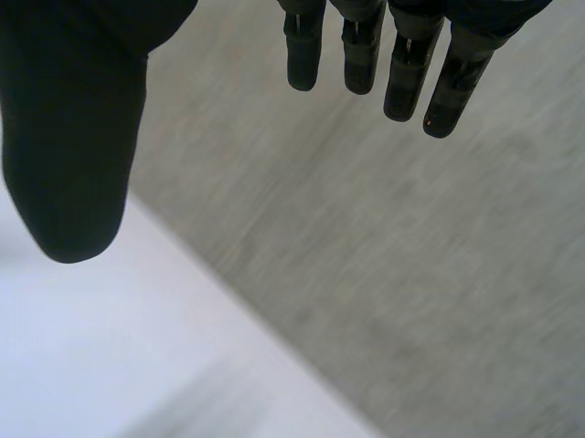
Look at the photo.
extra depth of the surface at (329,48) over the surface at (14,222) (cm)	13
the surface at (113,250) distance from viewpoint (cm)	59
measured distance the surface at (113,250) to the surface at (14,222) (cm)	14
